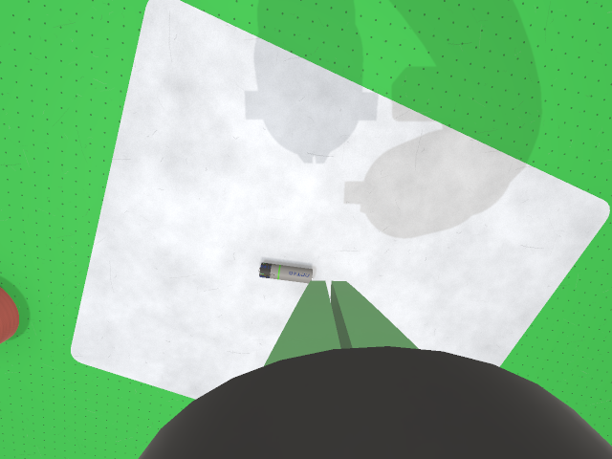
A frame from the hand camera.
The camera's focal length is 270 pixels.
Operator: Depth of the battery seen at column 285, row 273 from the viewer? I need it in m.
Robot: 0.255 m
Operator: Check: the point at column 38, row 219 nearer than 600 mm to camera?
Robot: yes
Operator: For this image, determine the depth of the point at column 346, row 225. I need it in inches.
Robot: 10.1 in
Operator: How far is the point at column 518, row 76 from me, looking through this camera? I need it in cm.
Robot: 22.5 cm
